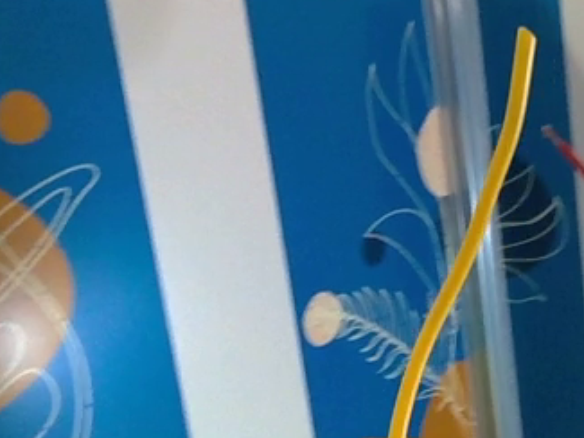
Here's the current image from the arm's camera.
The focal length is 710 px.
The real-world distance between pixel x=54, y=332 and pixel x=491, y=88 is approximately 52.1 centimeters.
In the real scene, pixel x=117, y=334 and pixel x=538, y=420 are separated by 52.7 centimeters, point to point.
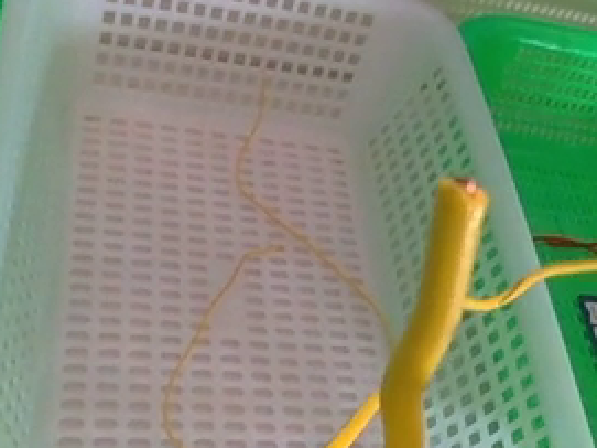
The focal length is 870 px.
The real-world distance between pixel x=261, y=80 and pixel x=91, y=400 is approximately 23.2 centimeters.
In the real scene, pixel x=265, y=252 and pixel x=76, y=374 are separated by 13.2 centimeters, point to point.
